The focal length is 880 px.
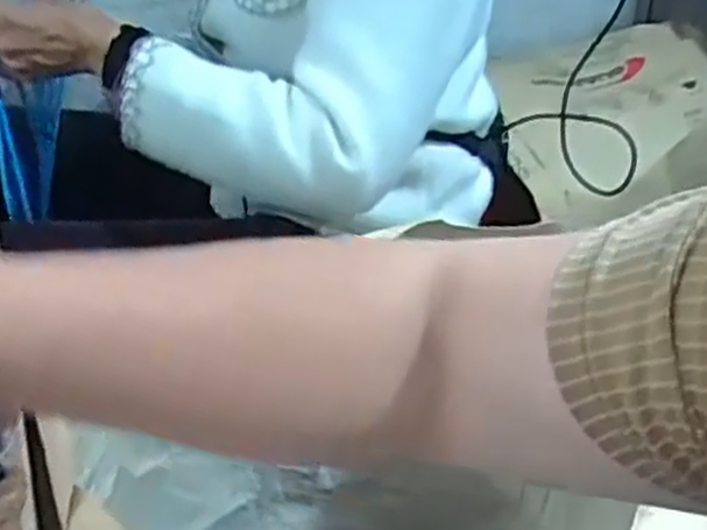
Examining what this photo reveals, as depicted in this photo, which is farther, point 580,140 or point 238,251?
point 580,140

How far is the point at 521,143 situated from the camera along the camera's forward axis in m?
1.40

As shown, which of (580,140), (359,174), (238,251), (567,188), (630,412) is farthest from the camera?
(567,188)

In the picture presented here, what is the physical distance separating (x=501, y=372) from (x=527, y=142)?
1148mm

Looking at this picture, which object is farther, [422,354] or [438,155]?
[438,155]

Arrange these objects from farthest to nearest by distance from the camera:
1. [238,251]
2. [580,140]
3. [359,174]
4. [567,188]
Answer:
[567,188], [580,140], [359,174], [238,251]

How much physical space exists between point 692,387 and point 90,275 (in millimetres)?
186

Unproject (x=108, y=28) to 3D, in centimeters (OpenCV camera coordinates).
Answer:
(-21.7, -21.0, 76.7)

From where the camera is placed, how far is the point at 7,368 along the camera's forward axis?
28.0 centimetres

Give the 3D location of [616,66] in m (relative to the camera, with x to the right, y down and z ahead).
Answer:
(0.476, -0.359, 1.609)

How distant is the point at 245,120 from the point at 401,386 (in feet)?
1.50

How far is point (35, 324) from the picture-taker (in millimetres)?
280

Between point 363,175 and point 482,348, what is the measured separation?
41.0 cm

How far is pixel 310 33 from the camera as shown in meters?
0.82

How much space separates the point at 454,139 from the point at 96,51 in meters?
0.36

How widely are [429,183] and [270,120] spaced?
0.727 feet

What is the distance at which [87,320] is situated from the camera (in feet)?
0.94

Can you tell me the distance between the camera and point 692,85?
1.50m

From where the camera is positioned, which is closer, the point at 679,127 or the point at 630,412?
the point at 630,412

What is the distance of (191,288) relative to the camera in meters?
0.30

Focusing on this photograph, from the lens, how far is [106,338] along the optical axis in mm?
291

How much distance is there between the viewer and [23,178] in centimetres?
87.6

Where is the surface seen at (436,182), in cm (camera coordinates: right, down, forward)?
(8.3, -8.4, 89.1)
